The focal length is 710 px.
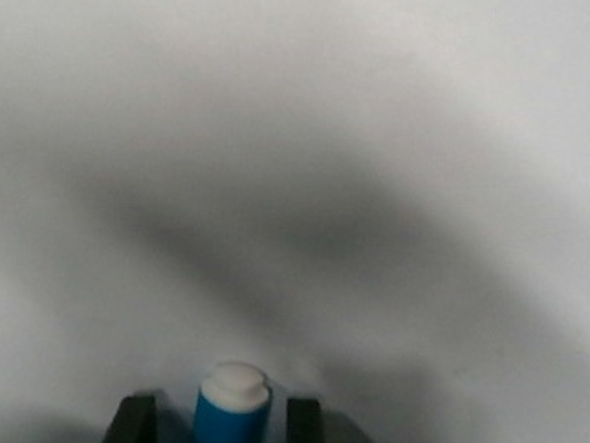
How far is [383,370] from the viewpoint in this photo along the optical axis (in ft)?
0.54

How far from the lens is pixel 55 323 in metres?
0.16

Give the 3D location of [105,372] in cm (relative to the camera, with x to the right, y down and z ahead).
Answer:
(-4.4, 3.5, 16.5)

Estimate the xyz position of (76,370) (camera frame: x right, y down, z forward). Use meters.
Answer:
(-0.051, 0.035, 0.165)

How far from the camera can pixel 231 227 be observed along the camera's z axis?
159 millimetres

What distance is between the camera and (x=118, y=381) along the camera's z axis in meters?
0.17

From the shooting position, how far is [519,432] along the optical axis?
0.550ft

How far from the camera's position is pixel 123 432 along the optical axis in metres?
0.14

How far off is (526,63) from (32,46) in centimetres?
10.8

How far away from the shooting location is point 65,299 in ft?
0.53

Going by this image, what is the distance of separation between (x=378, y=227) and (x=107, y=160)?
6.2 cm

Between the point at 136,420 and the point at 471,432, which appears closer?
the point at 136,420

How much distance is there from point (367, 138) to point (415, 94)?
14 millimetres

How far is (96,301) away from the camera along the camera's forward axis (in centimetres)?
16.2

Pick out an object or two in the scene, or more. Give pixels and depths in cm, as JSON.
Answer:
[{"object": "clipboard", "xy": [231, 19], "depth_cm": 15.1}]

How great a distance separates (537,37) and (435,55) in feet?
0.07
